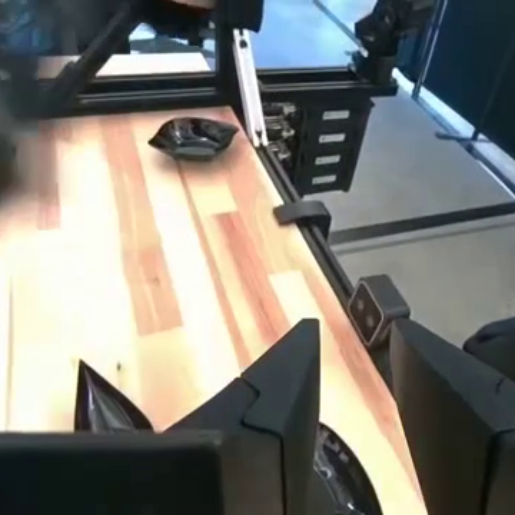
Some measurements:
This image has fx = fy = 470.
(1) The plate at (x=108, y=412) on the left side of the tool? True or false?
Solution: true
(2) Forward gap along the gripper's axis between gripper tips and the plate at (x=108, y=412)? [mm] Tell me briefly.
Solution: About 166 mm along the axis.
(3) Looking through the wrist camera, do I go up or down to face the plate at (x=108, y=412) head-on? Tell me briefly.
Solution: Down, toward the plate at (x=108, y=412).
